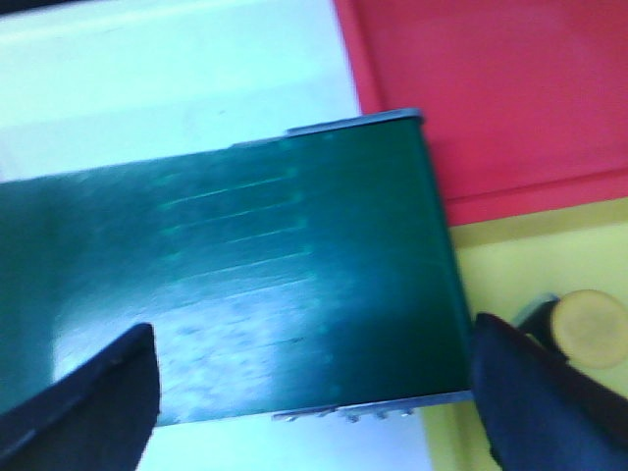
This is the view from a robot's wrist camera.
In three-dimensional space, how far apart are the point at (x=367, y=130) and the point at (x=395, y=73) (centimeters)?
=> 10.6 centimeters.
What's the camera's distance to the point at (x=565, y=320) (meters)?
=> 0.240 meters.
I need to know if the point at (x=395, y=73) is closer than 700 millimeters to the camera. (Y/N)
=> Y.
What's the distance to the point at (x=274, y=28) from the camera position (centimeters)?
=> 37.4 centimeters.
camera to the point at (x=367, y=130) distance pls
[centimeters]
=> 27.3 centimeters.
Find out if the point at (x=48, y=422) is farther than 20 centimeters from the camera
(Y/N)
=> N.
